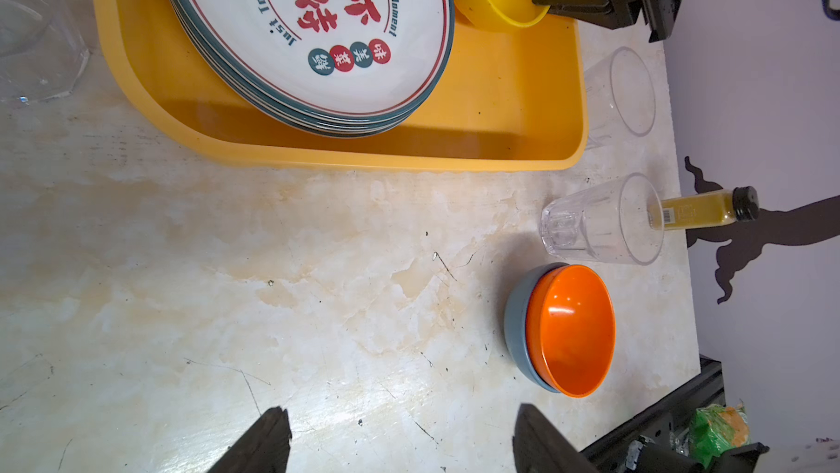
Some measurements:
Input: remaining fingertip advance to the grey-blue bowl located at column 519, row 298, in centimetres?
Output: 17.9cm
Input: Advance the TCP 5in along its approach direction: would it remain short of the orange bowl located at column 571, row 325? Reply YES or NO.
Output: YES
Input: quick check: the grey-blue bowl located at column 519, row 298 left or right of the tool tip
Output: Right
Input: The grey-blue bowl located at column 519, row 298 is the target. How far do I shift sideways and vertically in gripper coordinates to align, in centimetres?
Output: Right 11.7cm; down 8.3cm
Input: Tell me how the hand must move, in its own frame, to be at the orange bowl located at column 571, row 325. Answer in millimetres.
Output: Right 188mm; down 130mm; forward 198mm
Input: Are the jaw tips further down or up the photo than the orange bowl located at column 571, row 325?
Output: Down
